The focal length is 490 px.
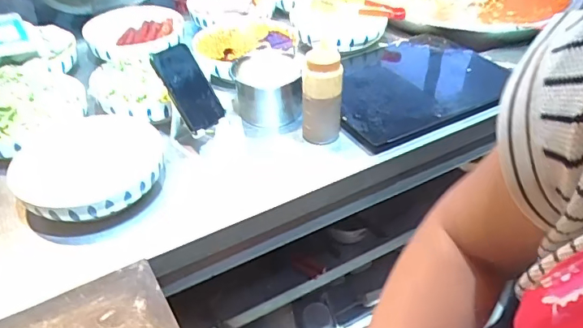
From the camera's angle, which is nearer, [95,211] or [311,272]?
[95,211]

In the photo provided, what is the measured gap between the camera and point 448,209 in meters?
0.366

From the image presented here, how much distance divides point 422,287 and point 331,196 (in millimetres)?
469

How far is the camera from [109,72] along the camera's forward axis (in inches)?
37.05

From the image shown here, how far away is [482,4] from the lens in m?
1.289

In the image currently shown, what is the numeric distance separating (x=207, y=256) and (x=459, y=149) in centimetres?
52.7

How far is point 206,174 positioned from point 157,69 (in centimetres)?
21.4

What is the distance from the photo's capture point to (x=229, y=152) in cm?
91.7

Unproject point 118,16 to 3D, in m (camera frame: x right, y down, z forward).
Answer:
(-0.405, -0.344, 1.136)

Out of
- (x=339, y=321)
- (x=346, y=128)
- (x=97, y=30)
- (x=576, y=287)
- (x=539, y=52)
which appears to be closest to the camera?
(x=576, y=287)

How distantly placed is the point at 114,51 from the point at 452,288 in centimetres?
91.9

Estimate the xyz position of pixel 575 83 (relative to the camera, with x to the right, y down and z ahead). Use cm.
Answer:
(13.5, -3.8, 23.2)

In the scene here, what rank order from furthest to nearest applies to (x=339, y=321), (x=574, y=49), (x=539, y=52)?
(x=339, y=321) → (x=539, y=52) → (x=574, y=49)

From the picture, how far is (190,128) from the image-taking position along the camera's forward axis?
0.833 meters

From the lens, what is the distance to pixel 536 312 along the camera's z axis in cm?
23.2

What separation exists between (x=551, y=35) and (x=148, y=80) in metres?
0.748

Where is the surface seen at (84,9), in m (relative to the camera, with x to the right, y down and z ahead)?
(-0.565, -0.423, 1.331)

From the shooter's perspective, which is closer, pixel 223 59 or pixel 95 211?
pixel 95 211

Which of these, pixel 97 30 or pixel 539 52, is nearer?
pixel 539 52

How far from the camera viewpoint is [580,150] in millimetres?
224

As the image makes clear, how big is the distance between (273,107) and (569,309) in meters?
0.731

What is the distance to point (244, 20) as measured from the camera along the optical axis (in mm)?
1158

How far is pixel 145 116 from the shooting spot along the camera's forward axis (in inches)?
34.12
